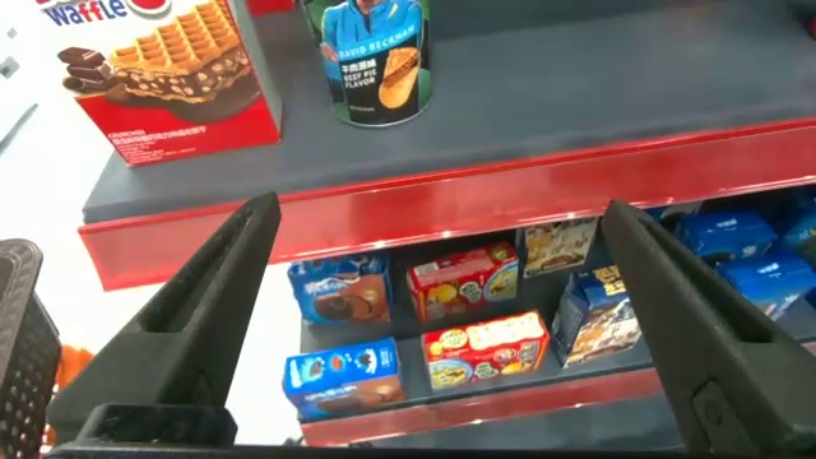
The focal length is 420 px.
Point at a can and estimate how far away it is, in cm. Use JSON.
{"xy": [372, 32], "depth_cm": 20.5}
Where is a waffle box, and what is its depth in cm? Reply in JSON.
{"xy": [157, 75], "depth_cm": 20.1}
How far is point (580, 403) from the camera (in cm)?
56.6
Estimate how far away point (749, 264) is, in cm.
51.2
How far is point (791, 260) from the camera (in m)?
0.500
